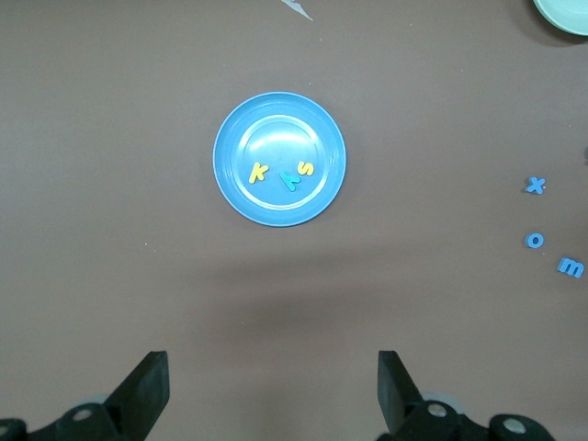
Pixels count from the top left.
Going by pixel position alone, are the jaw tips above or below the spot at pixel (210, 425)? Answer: above
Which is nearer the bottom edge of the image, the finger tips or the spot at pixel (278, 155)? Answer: the finger tips
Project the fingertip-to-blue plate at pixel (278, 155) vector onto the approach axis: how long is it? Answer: 395mm
